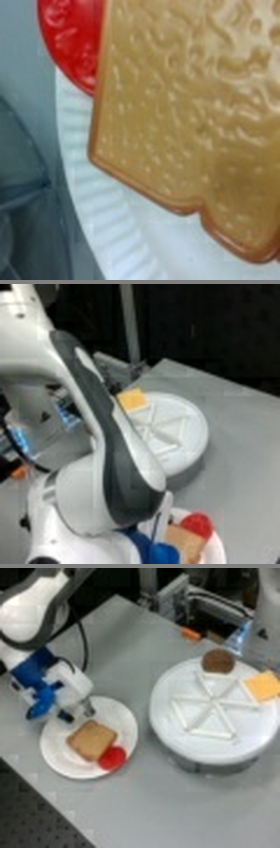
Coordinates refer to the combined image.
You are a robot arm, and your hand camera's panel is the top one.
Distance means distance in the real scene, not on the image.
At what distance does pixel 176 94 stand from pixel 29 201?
0.527 feet

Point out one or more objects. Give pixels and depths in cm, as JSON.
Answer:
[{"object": "toast", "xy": [192, 117], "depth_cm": 10.4}, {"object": "plate", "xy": [117, 234], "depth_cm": 17.4}, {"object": "tomato", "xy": [73, 40], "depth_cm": 15.1}]

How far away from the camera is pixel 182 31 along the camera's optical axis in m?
0.103

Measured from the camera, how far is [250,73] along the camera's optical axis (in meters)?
0.091

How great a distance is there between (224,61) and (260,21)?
0.013 meters

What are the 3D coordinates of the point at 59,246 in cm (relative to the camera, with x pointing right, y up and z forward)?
(-6.0, -6.2, 23.2)

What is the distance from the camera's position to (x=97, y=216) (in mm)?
178

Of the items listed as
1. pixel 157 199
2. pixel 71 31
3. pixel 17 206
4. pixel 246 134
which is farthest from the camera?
pixel 17 206

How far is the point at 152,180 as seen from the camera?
119mm

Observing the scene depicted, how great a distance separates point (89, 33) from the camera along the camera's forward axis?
147 millimetres

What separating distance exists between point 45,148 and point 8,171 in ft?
0.111

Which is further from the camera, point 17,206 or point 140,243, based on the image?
point 17,206

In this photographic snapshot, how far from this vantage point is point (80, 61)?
153 mm

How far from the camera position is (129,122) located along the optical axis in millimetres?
122

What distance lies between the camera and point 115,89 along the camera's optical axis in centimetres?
12.4

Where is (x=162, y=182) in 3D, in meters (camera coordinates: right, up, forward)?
(0.004, -0.011, 0.116)
